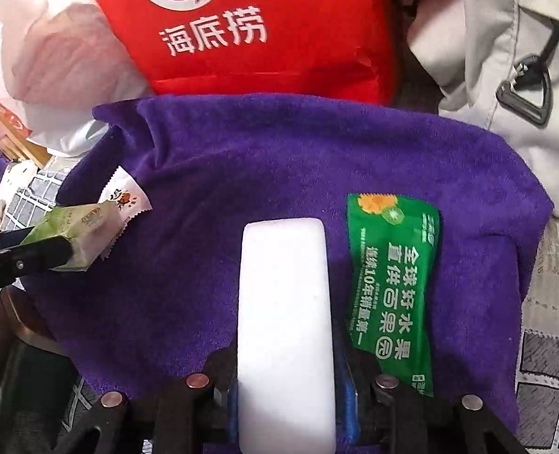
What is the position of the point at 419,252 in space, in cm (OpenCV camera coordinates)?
(7.2, 1.2, 13.3)

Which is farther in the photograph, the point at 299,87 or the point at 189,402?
the point at 299,87

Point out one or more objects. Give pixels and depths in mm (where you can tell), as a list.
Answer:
- white sponge block (284, 328): 88 mm
- green fruit packet (393, 282): 130 mm
- red paper bag (249, 8)

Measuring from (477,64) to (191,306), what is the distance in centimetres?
22.1

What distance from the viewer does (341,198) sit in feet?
0.551

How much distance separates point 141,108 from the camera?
24.1cm

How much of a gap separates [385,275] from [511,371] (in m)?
0.077

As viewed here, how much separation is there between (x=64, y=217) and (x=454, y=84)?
28.2cm

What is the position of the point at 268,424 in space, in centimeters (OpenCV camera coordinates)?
(-0.4, 6.0, 7.3)

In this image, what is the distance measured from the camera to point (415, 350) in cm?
11.0

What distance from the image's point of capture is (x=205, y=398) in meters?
0.068

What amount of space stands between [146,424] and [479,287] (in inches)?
5.54

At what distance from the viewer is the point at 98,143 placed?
0.234 meters

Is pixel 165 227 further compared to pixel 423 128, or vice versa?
pixel 165 227

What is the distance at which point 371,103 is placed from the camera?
0.171 metres

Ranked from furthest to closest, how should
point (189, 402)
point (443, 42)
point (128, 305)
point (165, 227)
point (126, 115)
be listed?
point (126, 115)
point (165, 227)
point (128, 305)
point (443, 42)
point (189, 402)

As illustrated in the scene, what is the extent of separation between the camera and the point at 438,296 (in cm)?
12.0

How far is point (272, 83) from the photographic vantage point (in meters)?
0.185
